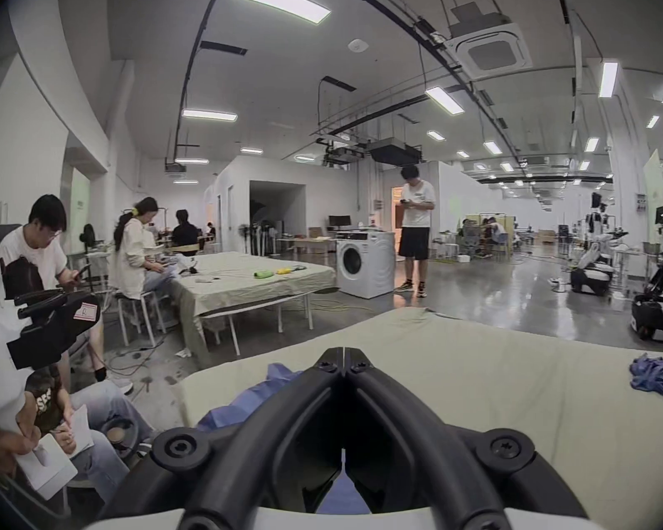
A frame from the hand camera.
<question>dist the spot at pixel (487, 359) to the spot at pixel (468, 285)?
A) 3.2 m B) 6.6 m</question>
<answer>A)</answer>
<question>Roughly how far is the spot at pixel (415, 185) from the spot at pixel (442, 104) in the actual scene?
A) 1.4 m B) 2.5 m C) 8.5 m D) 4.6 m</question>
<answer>B)</answer>
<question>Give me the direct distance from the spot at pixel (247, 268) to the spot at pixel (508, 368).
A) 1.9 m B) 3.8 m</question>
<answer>A)</answer>
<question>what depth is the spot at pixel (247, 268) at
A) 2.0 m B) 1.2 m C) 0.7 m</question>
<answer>A)</answer>
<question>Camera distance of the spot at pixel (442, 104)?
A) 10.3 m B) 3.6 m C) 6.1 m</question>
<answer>B)</answer>
